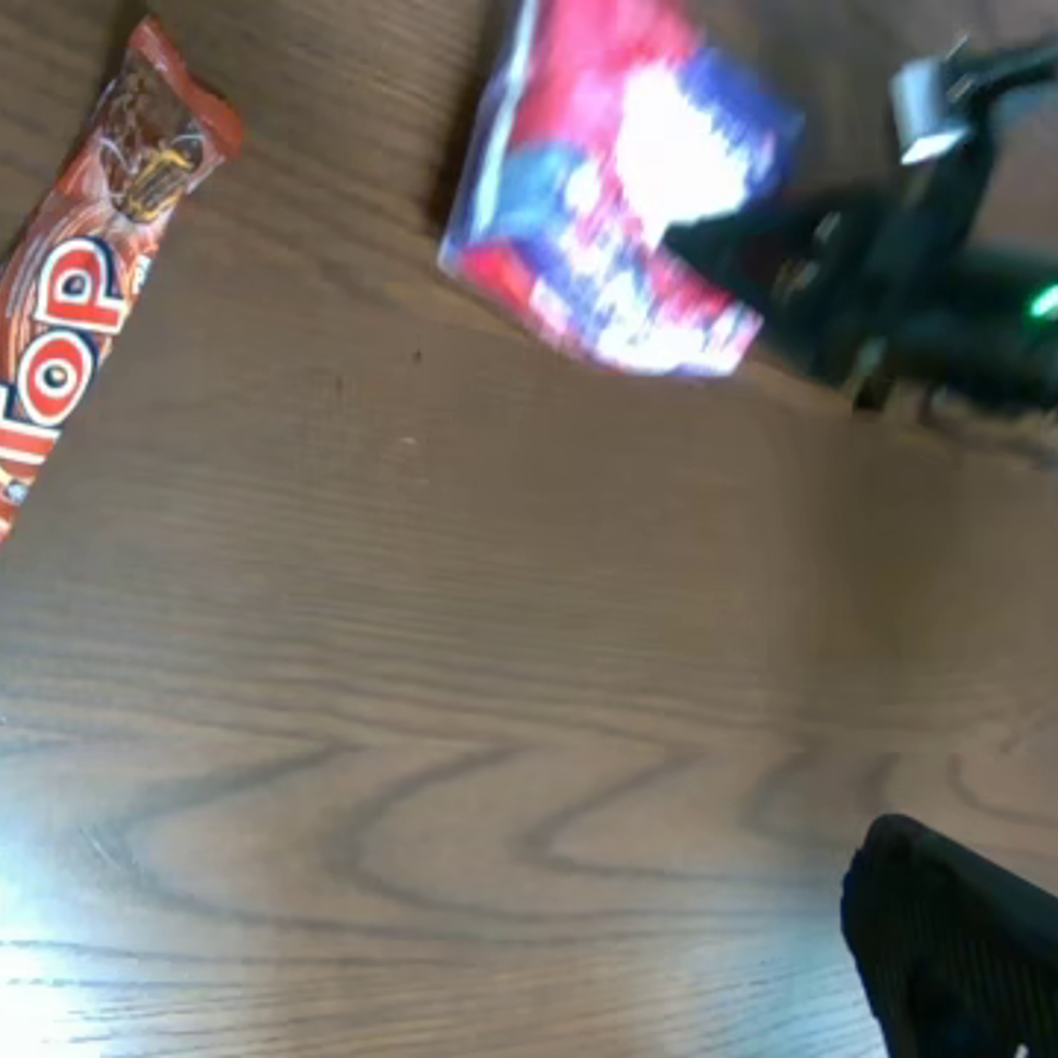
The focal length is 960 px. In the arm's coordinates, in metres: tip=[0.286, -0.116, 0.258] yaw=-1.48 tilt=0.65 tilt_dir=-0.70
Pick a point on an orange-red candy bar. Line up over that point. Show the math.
Orange-red candy bar: pixel (57, 295)
Where the gripper would land: (17, 613)
Error right in the image: about 0.009 m
Error up in the image: about 0.108 m
Image right, in the arm's axes = (cos(yaw), sin(yaw)) = (cos(-1.48), sin(-1.48)) = (0.091, -0.996)
Image up, in the arm's axes = (-sin(yaw), cos(yaw)) = (0.996, 0.091)
Move = error right * image right + error up * image up = 0.009 * (0.091, -0.996) + 0.108 * (0.996, 0.091) = (0.108, 0.001) m
Target = tip + move = (0.286, -0.116) + (0.108, 0.001) = (0.394, -0.115) m
Length of the move = sqrt(0.108^2 + 0.001^2) = 0.108 m
Already lined up (within 0.02 m)? 0.108 >= 0.02, so no
